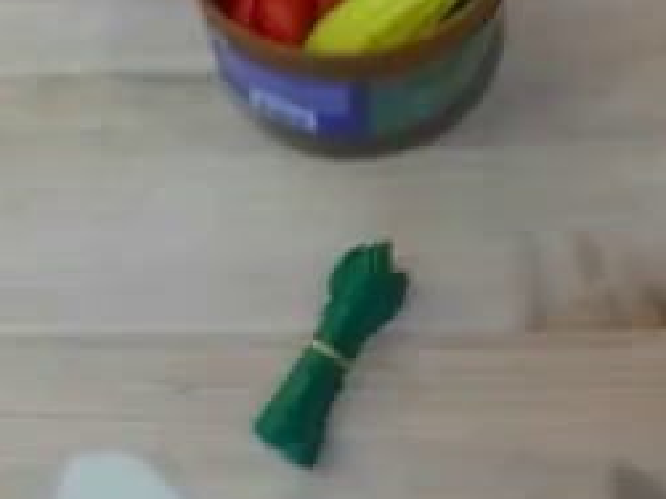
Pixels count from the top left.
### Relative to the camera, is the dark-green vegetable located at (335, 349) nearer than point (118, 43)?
Yes

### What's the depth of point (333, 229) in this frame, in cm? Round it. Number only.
45

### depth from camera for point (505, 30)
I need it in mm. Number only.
482

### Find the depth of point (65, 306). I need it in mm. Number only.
445

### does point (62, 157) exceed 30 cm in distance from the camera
Yes

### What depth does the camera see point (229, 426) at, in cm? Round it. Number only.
42

